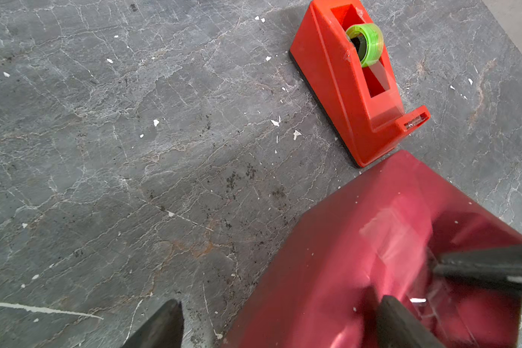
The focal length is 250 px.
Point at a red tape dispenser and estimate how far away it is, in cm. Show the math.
Pixel: (339, 54)
Opposite edges: (310, 2), (397, 143)
Span in pixels = sqrt((397 - 310)^2 + (143 - 2)^2) = 166 px
Physical span ≈ 14.9 cm
Distance = focal length * physical span / span in pixels = 250 * 14.9 / 166 = 22.4 cm
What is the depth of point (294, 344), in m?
0.09
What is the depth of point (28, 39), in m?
0.21
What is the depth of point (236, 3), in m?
0.29
